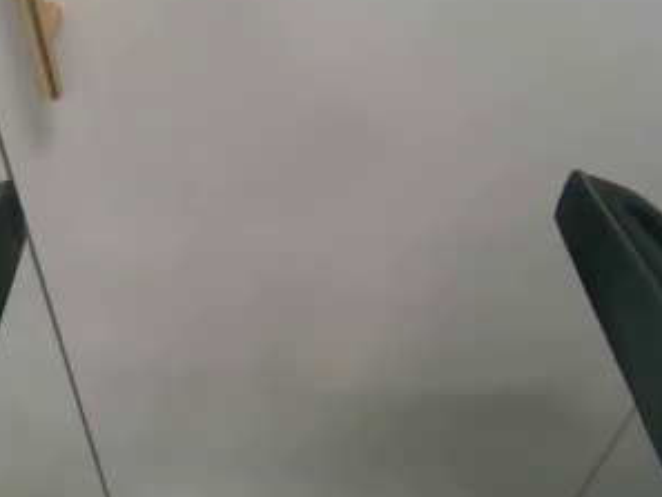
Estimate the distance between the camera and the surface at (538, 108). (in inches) 13.7 inches
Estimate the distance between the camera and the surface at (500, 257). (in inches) 16.6 inches
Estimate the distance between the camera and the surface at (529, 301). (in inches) 17.8 inches
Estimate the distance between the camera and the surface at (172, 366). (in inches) 19.0 inches
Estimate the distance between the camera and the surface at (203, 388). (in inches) 19.8 inches
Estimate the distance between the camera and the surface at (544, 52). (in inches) 12.9 inches
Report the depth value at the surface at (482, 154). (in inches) 14.4 inches
